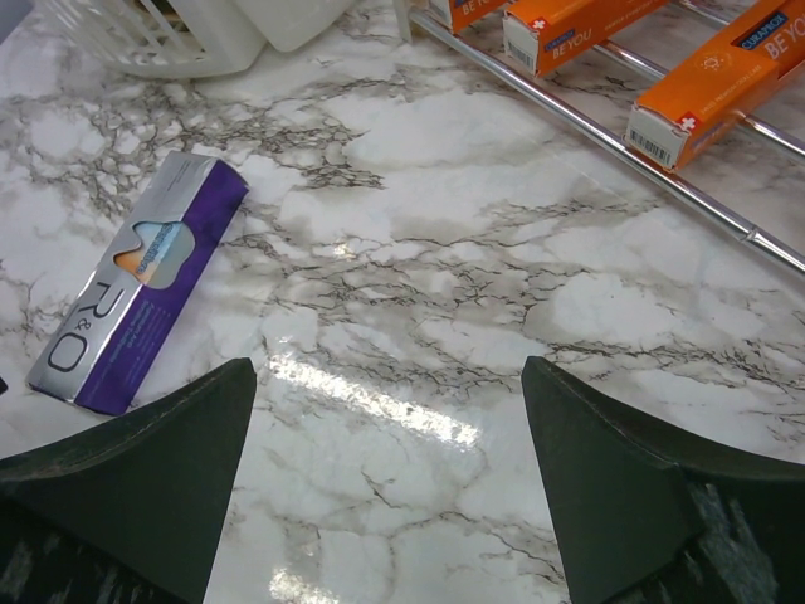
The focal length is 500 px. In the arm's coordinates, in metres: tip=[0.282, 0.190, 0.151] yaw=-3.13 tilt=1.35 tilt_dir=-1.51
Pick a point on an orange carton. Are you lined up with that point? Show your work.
Orange carton: pixel (733, 74)
Where the gripper would land if it went straight down: (453, 452)
Offset right in the picture ~ 0.165 m
Offset up in the picture ~ 0.164 m
Picture right, in the arm's axes = (cos(yaw), sin(yaw)) = (cos(-3.13), sin(-3.13)) = (-1.000, -0.012)
Picture up, in the arm's axes = (-sin(yaw), cos(yaw)) = (0.012, -1.000)
Move = offset right * picture right + offset up * picture up = 0.165 * (-1.000, -0.012) + 0.164 * (0.012, -1.000) = (-0.163, -0.166) m
Goal = tip + move = (0.282, 0.190) + (-0.163, -0.166) = (0.119, 0.024) m
Length of the move = sqrt((-0.163)**2 + (-0.166)**2) = 0.233 m
Lined up (within 0.02 m)? 0.233 >= 0.02, so no
